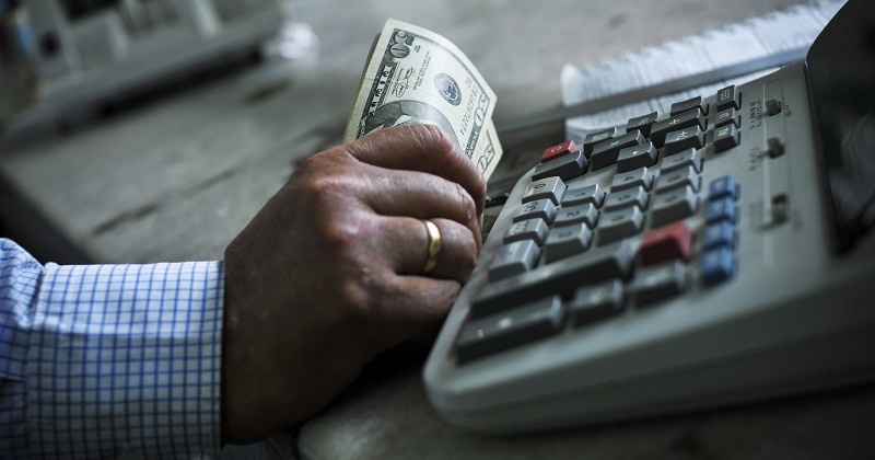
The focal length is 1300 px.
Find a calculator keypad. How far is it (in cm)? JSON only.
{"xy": [611, 229], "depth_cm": 43.4}
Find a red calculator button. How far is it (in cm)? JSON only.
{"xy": [666, 244], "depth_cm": 40.4}
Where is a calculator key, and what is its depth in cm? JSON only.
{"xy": [557, 278], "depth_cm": 42.0}
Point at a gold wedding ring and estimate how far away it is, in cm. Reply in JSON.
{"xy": [432, 245], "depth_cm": 47.2}
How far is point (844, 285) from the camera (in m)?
0.367
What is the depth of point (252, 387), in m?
0.467
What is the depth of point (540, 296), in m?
0.422
